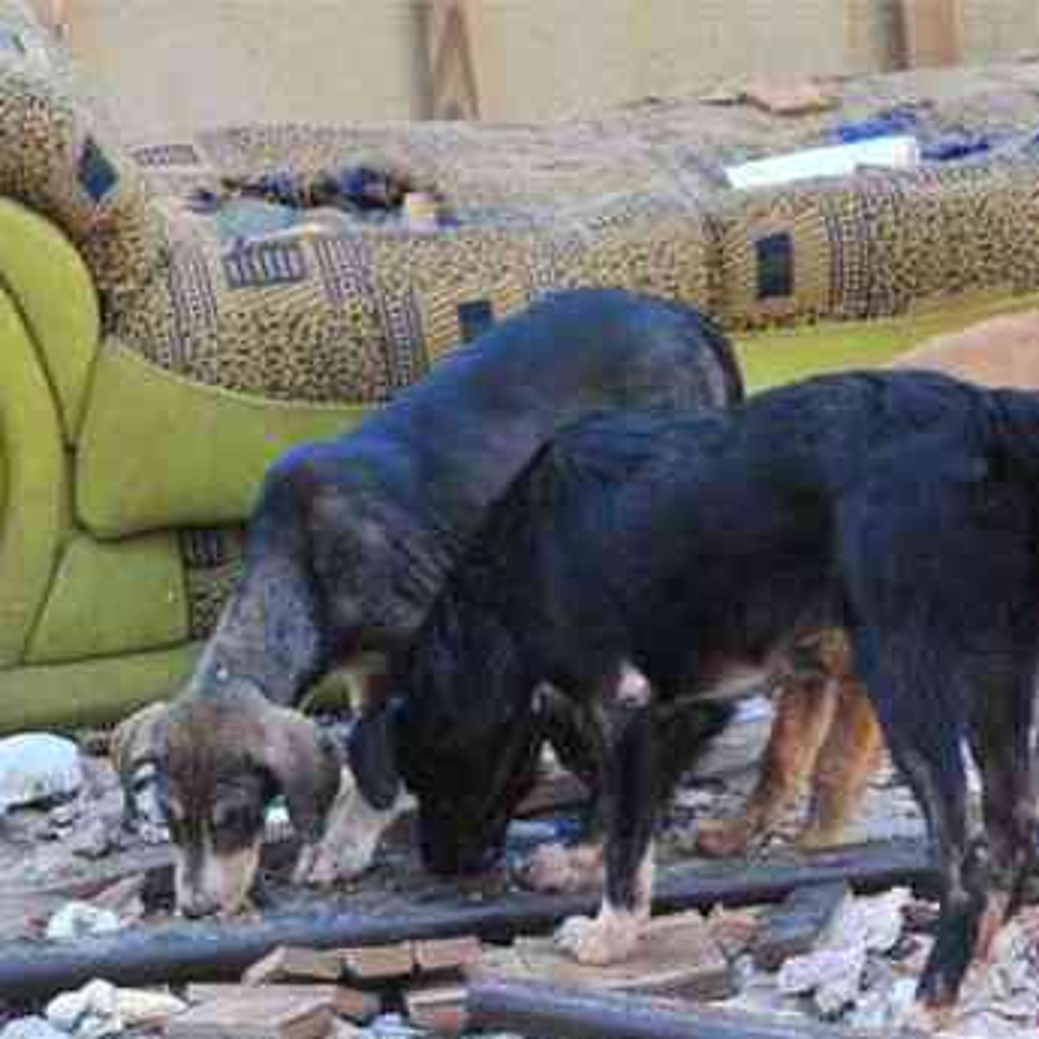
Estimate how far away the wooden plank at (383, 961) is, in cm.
519.1
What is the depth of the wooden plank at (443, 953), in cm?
521.9
